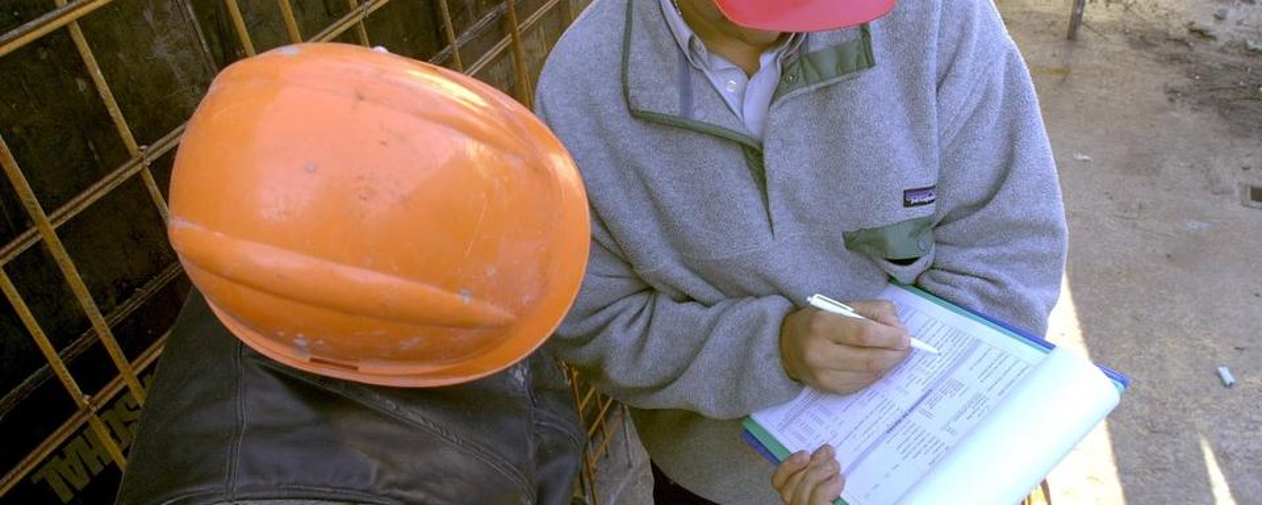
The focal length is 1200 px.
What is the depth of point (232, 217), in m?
0.804
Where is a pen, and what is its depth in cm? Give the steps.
Pixel: (851, 313)
Opposite edges: (806, 299), (941, 353)
Size in pixels = √((941 − 806)² + (353 − 299)²) = 145 px
Physical size ≈ 12.8 cm
Distance = focal length × physical size ÷ size in pixels = 1200 × 12.8 ÷ 145 = 105.9 cm
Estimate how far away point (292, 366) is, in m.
0.877
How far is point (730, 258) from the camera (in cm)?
109.2
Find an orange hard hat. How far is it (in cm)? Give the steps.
Pixel: (377, 217)
Opposite edges: (176, 158), (579, 276)
Size in pixels = √((579 − 176)² + (276 − 158)²) = 420 px
Physical size ≈ 29.0 cm
Distance = focal length × physical size ÷ size in pixels = 1200 × 29.0 ÷ 420 = 82.9 cm
